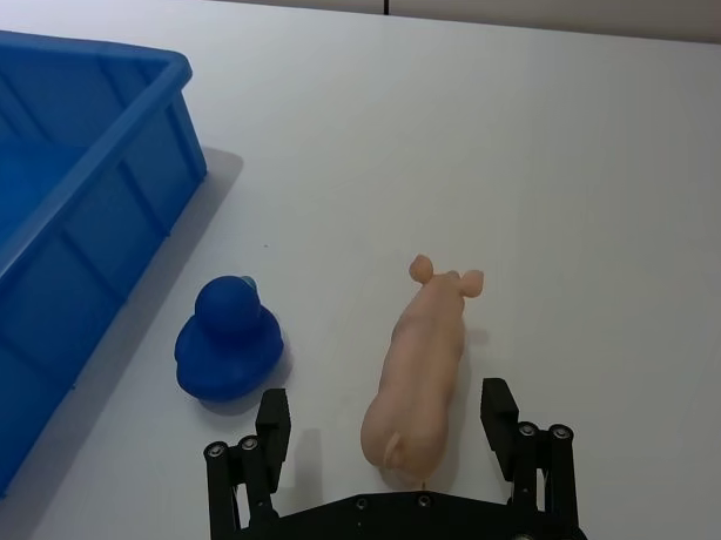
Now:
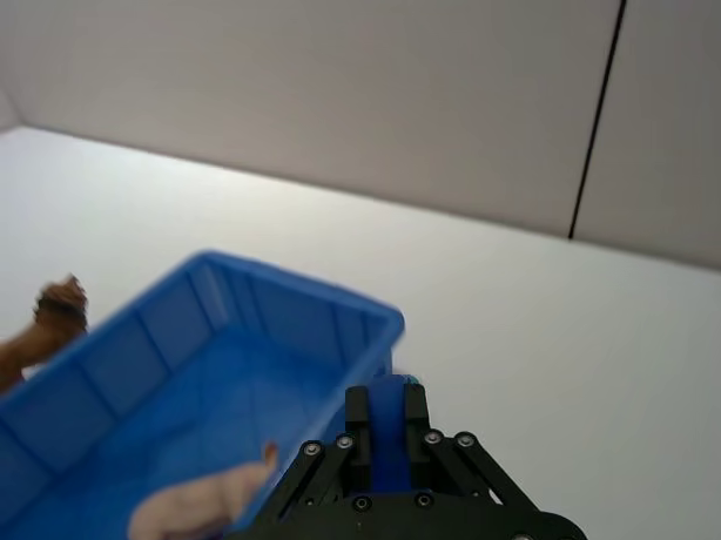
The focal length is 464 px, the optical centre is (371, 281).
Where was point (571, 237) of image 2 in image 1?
[387, 13]
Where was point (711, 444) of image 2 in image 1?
[509, 157]
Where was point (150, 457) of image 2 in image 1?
out of view
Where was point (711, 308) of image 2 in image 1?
[513, 56]
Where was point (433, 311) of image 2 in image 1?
[245, 93]
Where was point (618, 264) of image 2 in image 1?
[431, 30]
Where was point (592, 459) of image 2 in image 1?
[408, 187]
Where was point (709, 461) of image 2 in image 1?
[508, 170]
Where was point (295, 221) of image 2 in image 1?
[68, 26]
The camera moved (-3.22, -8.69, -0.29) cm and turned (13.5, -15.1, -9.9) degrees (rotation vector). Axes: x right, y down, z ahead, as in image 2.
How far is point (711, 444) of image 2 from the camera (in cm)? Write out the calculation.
In image 1: (509, 157)
Lens distortion: small
Corrected for the turn = (509, 157) rotated by (-13.5, 15.1, 9.9) degrees = (663, 300)
Disparity in y = 300 − 444 = -144 px
Pixels from centre = 300 − 281 = 19 px
Depth = (focal length × move down − pixels from centre × move ahead) ÷ disparity = (464 × (-8.69) − 19 × (-0.29)) ÷ (-144) = (-4032.16 − (-5.51)) ÷ (-144) = -4026.65 ÷ (-144) = 28.0 cm
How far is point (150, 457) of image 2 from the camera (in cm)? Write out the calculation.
In image 1: out of view, so can't triangulate
Estimated depth ≈ 29.6 cm
